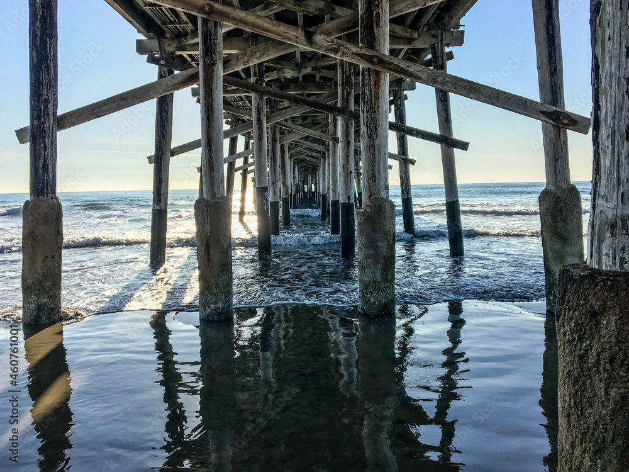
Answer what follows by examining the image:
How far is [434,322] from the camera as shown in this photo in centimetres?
380

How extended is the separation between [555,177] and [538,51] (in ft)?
3.91

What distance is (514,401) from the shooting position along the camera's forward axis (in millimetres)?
2307

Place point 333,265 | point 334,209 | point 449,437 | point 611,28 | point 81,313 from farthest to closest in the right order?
point 334,209 > point 333,265 > point 81,313 > point 449,437 > point 611,28

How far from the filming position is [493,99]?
353cm

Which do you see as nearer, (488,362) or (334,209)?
(488,362)

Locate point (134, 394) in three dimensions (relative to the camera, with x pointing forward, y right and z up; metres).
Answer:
(2.51, -1.10, -0.97)

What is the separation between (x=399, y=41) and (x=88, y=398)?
6.37 metres

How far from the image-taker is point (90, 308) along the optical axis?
4.54 meters

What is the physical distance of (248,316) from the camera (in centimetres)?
420

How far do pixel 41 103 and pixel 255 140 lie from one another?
14.2 ft

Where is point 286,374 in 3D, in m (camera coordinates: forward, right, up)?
(2.73, -0.19, -0.93)

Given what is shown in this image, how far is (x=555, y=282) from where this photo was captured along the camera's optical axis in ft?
12.5

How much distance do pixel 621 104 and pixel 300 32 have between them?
9.65ft

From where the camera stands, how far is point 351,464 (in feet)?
5.89

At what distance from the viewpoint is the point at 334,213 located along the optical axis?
10945mm

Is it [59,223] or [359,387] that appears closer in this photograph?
[359,387]

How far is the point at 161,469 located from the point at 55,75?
358 cm

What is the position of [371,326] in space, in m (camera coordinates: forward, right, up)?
(3.71, 0.52, -0.83)

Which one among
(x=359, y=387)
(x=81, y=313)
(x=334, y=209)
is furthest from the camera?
(x=334, y=209)

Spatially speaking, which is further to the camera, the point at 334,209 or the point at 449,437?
the point at 334,209

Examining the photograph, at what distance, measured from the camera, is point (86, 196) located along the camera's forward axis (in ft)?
246

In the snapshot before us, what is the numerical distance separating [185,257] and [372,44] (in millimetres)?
6083
